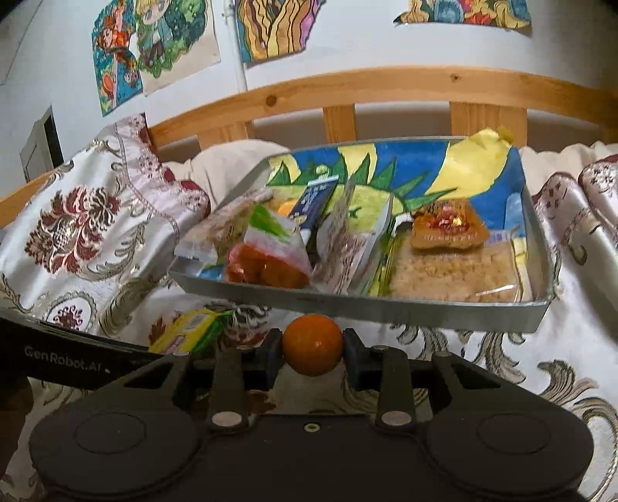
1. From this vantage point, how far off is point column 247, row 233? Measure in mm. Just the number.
208
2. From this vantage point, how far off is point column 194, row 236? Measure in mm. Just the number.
284
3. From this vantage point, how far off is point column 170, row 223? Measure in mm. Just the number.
356
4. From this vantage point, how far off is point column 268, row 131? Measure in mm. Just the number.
461
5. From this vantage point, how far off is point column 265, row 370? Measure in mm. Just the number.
94
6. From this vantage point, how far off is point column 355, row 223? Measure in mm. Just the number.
298
